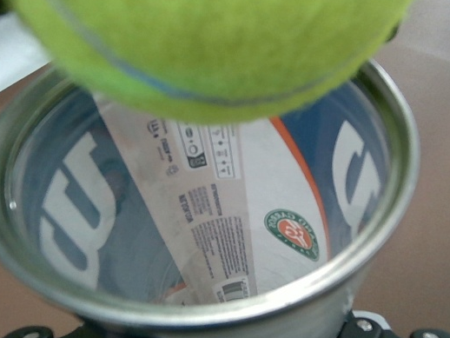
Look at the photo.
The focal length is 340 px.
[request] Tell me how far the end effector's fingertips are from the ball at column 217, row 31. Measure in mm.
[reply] 136 mm.
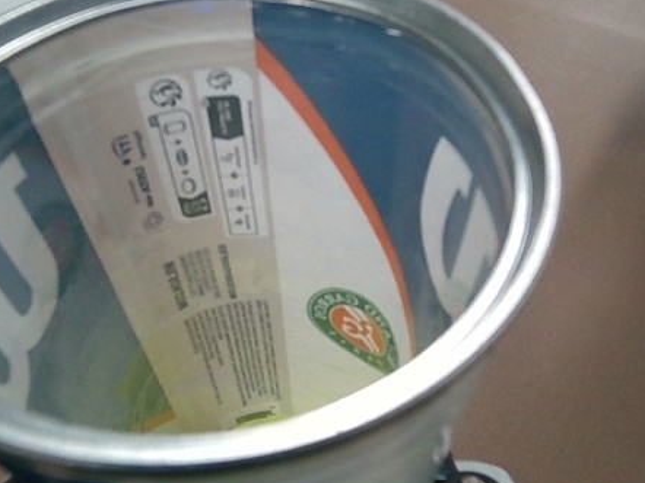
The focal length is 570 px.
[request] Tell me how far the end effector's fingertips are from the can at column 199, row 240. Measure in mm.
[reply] 62 mm.
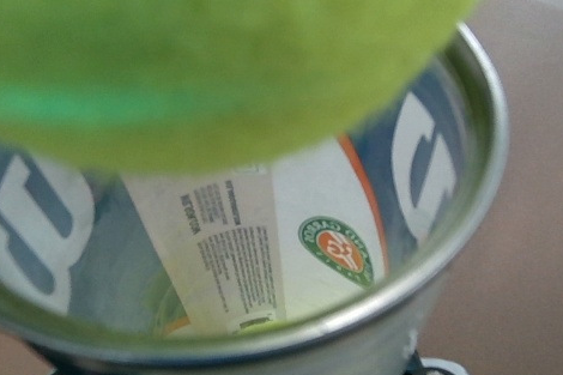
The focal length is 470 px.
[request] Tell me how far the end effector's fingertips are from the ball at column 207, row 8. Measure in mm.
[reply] 120 mm.
